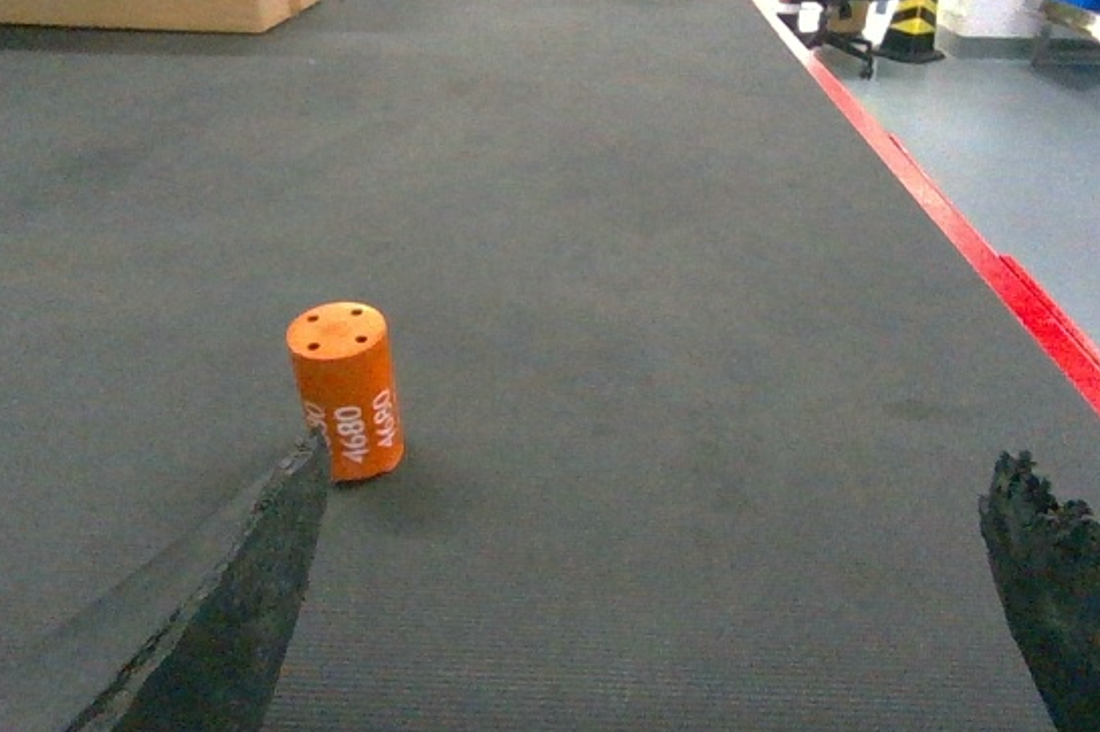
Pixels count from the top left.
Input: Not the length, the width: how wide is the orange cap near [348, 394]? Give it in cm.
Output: I'd estimate 4.2 cm.
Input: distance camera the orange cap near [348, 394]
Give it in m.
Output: The camera is 0.364 m from the orange cap near [348, 394].
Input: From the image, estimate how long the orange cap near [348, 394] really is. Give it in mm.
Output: I'd say 87 mm.
